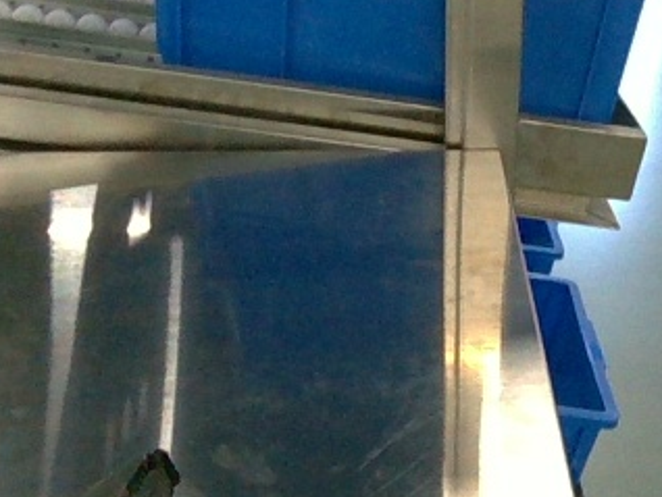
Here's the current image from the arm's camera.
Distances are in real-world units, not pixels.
Euclidean distance the spot at x=100, y=123 to the spot at x=461, y=80 - 33.1 centimetres
Euclidean distance the spot at x=517, y=468 to the spot at x=44, y=3 - 92.8 centimetres
Euclidean distance the spot at x=334, y=396 to the spot at x=202, y=21 - 49.9 centimetres
the spot at x=334, y=396 camera distance - 45.0 centimetres
the spot at x=100, y=123 z distance from camera - 79.7 centimetres
